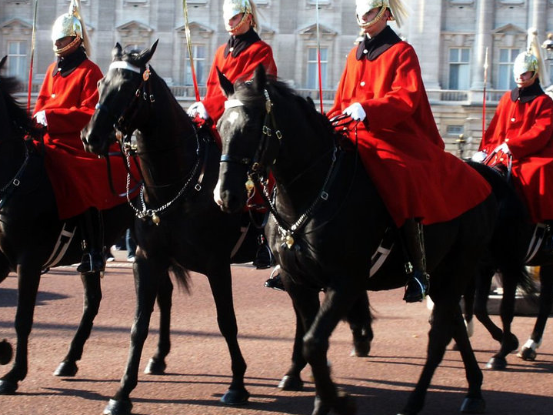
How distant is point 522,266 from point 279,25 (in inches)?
1709

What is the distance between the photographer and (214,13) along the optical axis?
52.1m

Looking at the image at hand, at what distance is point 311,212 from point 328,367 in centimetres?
91

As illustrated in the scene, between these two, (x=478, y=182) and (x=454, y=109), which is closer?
(x=478, y=182)

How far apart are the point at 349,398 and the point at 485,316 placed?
365 centimetres

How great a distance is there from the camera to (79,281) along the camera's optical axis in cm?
1539

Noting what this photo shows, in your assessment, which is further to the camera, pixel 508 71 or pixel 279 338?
pixel 508 71

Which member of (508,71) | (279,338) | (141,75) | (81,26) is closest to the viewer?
(141,75)

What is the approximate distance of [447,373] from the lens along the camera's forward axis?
8.84 m

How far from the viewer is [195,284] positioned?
14872 millimetres

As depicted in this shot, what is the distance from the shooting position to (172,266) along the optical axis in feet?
24.7

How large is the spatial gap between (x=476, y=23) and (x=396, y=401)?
147 feet

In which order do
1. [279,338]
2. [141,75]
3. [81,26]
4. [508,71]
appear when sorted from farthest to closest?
1. [508,71]
2. [279,338]
3. [81,26]
4. [141,75]

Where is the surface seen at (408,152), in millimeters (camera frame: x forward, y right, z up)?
(6721, 856, 359)

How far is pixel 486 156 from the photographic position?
9.84m

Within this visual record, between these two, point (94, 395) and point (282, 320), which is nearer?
point (94, 395)

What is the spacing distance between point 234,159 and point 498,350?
5.26 meters

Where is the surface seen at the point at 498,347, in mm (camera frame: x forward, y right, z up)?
(10224, 2162, -1366)

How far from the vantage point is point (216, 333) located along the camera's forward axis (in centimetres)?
1045

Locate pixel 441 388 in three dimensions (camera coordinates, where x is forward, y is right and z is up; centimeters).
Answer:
(813, 128, -140)

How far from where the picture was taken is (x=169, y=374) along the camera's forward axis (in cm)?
827

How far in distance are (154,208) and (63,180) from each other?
42.8 inches

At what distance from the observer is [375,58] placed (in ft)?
23.0
